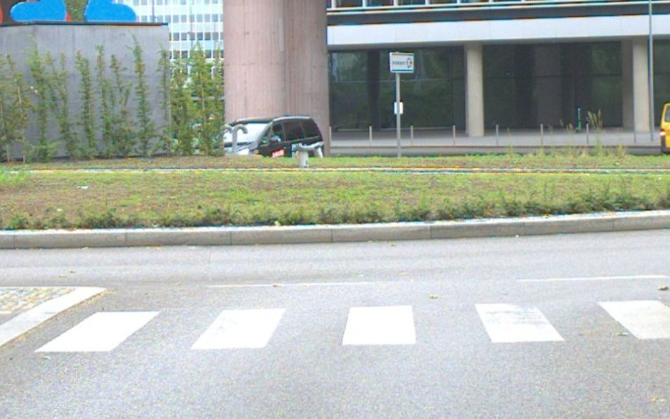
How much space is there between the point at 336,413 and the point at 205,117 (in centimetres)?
3706

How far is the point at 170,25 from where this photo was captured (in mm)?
51201

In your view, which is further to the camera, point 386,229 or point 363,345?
point 386,229

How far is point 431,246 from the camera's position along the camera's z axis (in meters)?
33.8

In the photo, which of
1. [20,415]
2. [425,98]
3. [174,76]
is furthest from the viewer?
[425,98]

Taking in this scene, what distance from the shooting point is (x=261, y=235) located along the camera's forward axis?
33975 mm

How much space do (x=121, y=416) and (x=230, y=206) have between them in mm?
22362

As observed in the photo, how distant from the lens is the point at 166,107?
5054 centimetres

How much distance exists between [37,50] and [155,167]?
514 centimetres

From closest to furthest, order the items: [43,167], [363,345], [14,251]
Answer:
1. [363,345]
2. [14,251]
3. [43,167]

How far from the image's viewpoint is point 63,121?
49.6m

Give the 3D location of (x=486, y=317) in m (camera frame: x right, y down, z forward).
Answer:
(1.17, 0.83, 22.51)

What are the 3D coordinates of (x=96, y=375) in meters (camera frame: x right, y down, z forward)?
(-1.41, 0.98, 17.32)

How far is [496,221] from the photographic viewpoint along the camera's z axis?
118ft

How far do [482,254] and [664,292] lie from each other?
20.8 feet

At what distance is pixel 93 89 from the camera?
49.6 meters

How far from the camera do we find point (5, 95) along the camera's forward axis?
49856 millimetres

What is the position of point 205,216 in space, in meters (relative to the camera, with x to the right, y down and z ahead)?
(-1.58, 0.08, 35.48)

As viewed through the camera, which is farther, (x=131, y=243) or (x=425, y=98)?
(x=425, y=98)

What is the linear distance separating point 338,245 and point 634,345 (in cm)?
1488

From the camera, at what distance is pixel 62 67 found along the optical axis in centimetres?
4919

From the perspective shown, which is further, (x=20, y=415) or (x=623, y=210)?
(x=623, y=210)

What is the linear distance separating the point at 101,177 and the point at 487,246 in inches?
368
